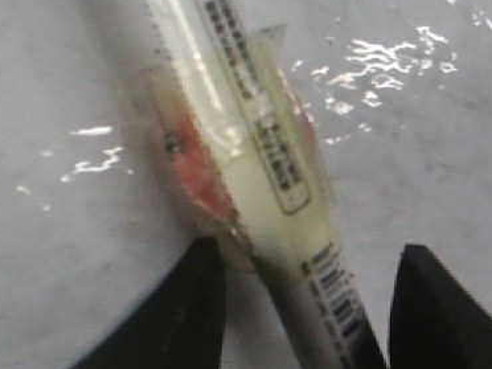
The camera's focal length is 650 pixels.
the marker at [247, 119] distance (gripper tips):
3 centimetres
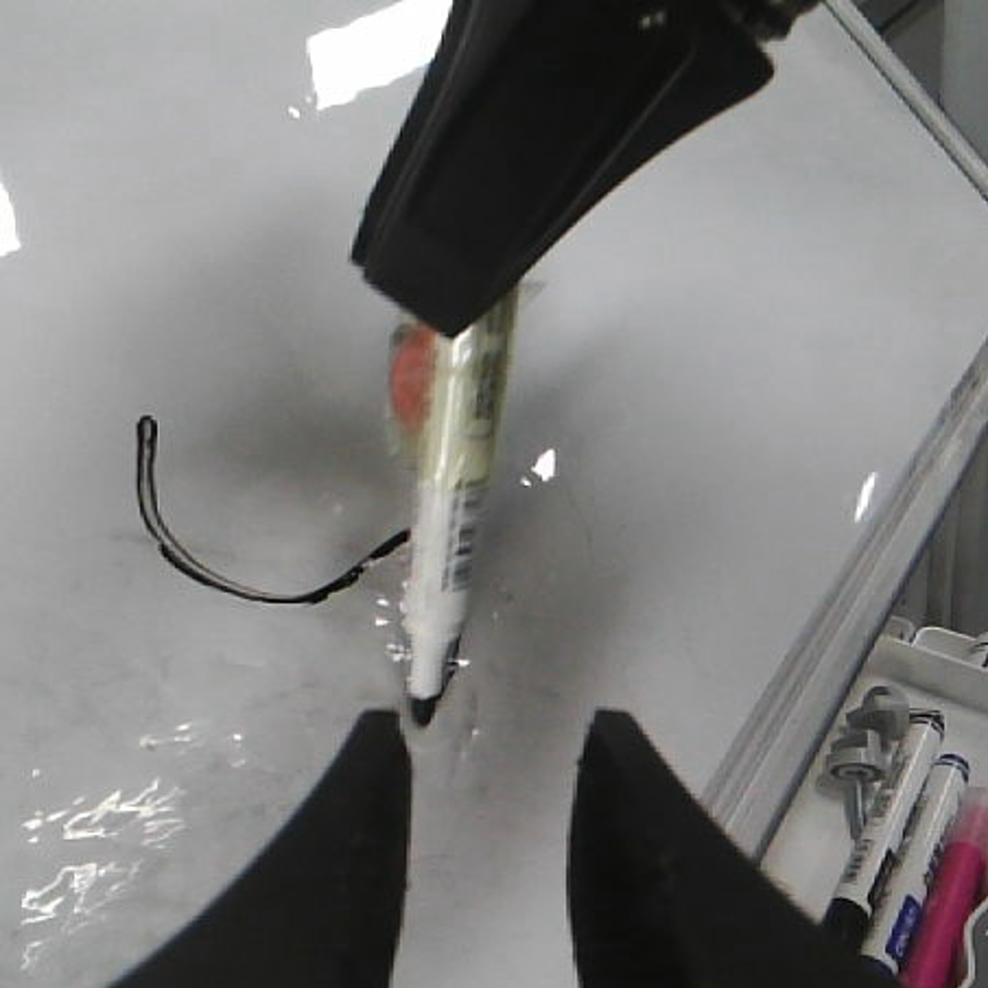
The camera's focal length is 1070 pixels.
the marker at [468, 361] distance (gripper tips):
10 centimetres
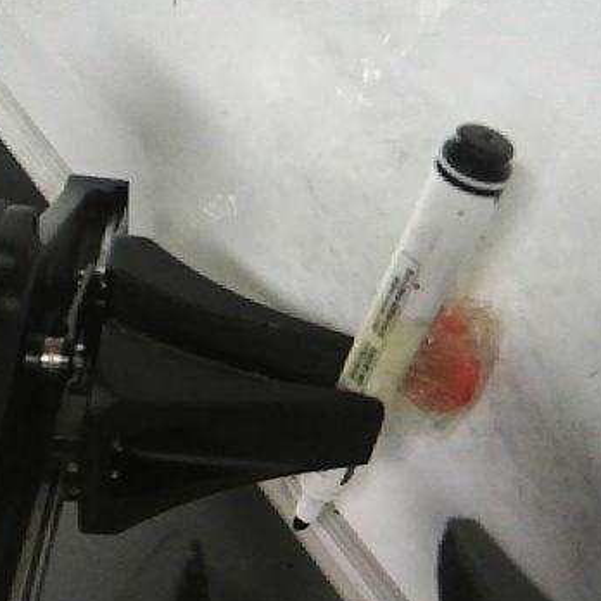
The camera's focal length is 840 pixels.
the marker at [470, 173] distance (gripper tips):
10 centimetres
